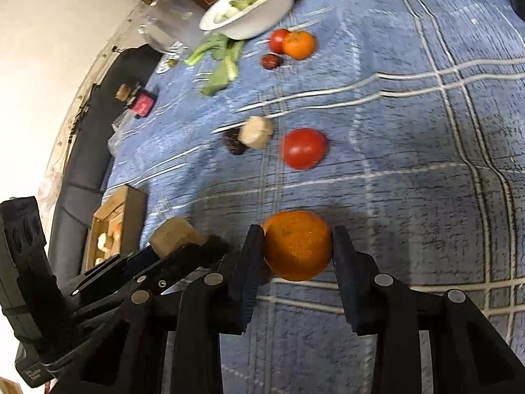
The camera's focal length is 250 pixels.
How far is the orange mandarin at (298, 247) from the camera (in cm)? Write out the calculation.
Actual size: about 3.5 cm
Edge pixels: (295, 210), (301, 281)
Size in pixels = sqrt((301 - 295)^2 + (281 - 210)^2) = 71 px
Depth = focal length * actual size / size in pixels = 250 * 3.5 / 71 = 12.3 cm
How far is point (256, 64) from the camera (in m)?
0.282
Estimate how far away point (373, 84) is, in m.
0.170
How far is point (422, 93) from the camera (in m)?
0.152
